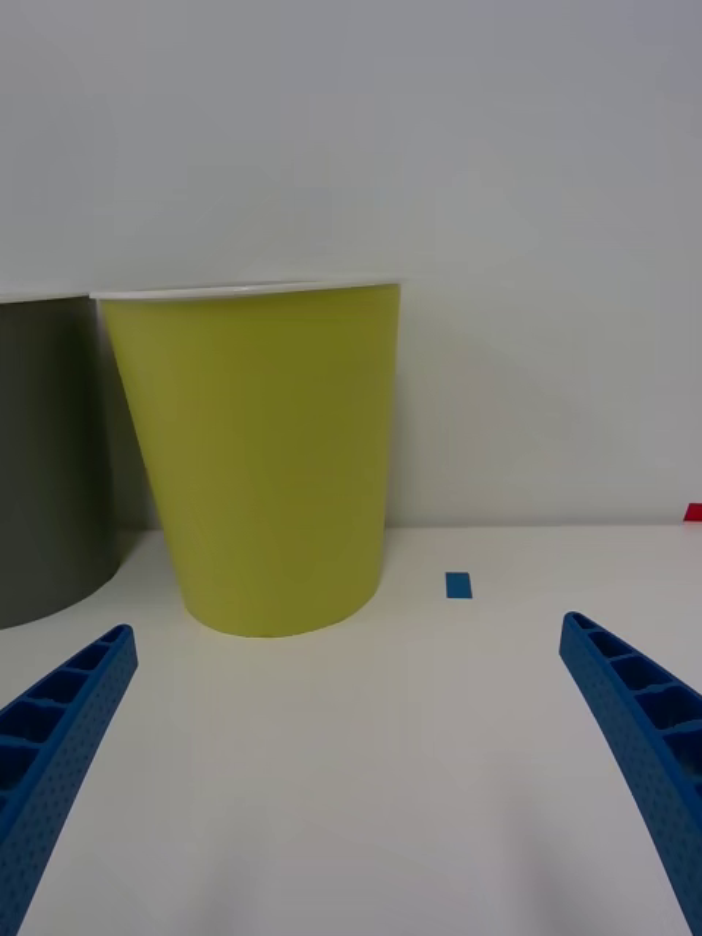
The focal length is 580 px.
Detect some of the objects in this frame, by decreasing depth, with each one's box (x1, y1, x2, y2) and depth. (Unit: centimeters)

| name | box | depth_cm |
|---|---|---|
| blue square | [446, 572, 472, 600] | 45.0 |
| dark gray cup | [0, 297, 118, 627] | 42.2 |
| yellow paper cup | [97, 282, 399, 636] | 33.1 |

